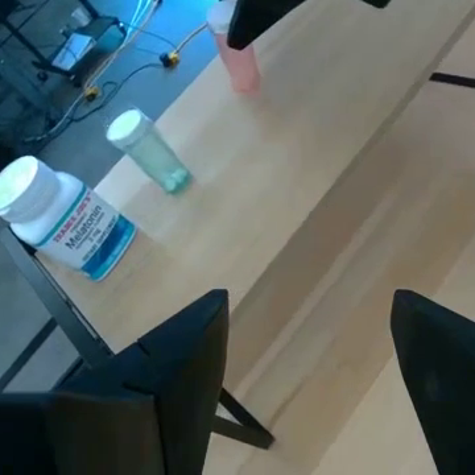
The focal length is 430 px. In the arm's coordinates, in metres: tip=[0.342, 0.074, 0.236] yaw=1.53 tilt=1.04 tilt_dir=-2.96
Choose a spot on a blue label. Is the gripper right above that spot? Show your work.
Blue label: pixel (93, 235)
Spot straight below the gripper: (411, 470)
Error right in the picture ≈ -0.163 m
Error up in the picture ≈ 0.120 m
Picture right, in the arm's axes = (cos(yaw), sin(yaw)) = (cos(1.53), sin(1.53)) = (0.041, 0.999)
Picture up, in the arm's axes = (-sin(yaw), cos(yaw)) = (-0.999, 0.041)
Move = error right · picture right + error up · picture up = -0.163 · (0.041, 0.999) + 0.120 · (-0.999, 0.041) = (-0.127, -0.158) m
New position = tip + move = (0.342, 0.074) + (-0.127, -0.158) = (0.215, -0.084) m
Length of the move = √((-0.127)² + (-0.158)²) = 0.203 m
Lined up (within 0.02 m)? 0.203 ≥ 0.02, so no
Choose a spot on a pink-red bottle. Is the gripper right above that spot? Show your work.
Pink-red bottle: pixel (238, 60)
Spot straight below the gripper: (411, 470)
Error right in the picture ≈ -0.057 m
Error up in the picture ≈ 0.240 m
Picture right, in the arm's axes = (cos(yaw), sin(yaw)) = (cos(1.53), sin(1.53)) = (0.041, 0.999)
Picture up, in the arm's axes = (-sin(yaw), cos(yaw)) = (-0.999, 0.041)
Move = error right · picture right + error up · picture up = -0.057 · (0.041, 0.999) + 0.240 · (-0.999, 0.041) = (-0.242, -0.047) m
New position = tip + move = (0.342, 0.074) + (-0.242, -0.047) = (0.100, 0.027) m
Length of the move = √((-0.242)² + (-0.047)²) = 0.247 m
Lined up (within 0.02 m)? 0.247 ≥ 0.02, so no
